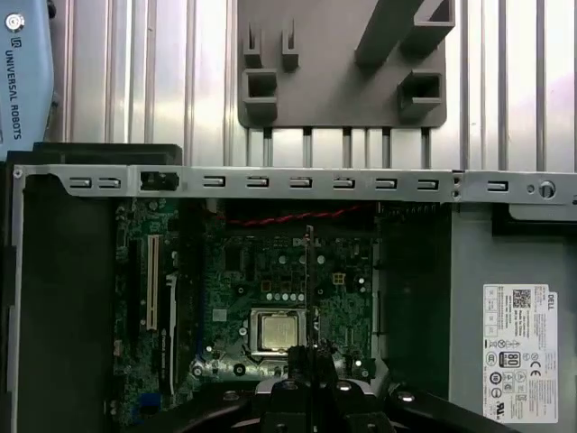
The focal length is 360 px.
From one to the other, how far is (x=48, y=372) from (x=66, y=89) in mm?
268

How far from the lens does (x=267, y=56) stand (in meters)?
0.35

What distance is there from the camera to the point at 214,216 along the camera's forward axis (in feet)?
1.12

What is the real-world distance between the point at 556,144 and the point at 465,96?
104 mm

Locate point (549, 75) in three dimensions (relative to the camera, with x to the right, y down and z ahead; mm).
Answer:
(265, -148, 357)

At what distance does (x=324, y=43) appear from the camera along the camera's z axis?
34.9 cm

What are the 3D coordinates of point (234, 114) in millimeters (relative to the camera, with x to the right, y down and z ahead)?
(-52, -106, 353)

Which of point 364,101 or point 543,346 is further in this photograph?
point 364,101

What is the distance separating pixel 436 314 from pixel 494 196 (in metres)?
0.08

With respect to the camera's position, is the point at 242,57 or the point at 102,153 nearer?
the point at 102,153

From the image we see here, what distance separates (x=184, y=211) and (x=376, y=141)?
19.9 cm

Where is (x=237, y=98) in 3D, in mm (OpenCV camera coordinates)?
(-49, -121, 351)

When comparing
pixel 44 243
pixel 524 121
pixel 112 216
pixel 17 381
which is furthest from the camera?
pixel 524 121

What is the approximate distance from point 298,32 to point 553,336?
0.32 m

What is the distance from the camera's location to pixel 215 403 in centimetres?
9.9

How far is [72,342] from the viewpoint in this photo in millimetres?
261

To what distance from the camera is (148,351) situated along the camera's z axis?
337 millimetres

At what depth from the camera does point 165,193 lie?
182 millimetres

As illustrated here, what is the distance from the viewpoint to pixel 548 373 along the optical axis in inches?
7.86

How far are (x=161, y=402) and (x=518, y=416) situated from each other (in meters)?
0.29

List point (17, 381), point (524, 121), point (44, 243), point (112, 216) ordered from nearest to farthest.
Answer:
point (17, 381)
point (44, 243)
point (112, 216)
point (524, 121)

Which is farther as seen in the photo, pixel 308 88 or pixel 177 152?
pixel 308 88

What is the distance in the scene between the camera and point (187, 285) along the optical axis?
290 millimetres
